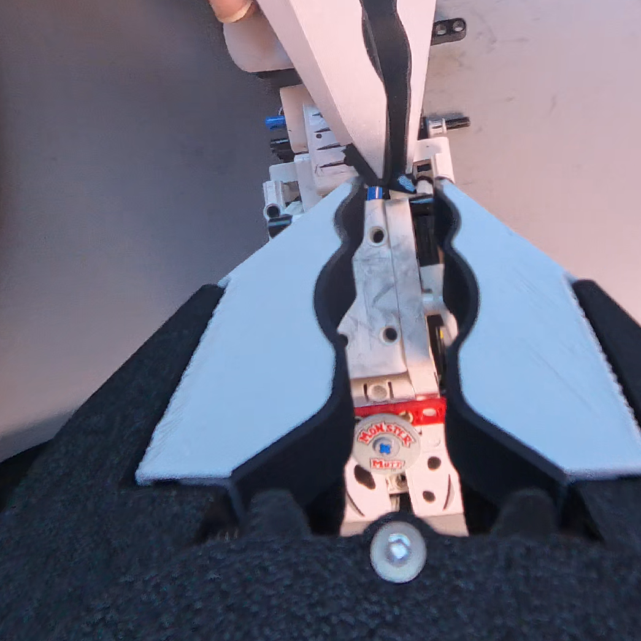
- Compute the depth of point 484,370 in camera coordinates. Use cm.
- 7.7 centimeters
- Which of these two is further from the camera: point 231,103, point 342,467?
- point 231,103
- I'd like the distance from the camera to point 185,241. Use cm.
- 26.9 centimeters
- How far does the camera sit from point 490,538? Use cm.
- 5.6 centimeters
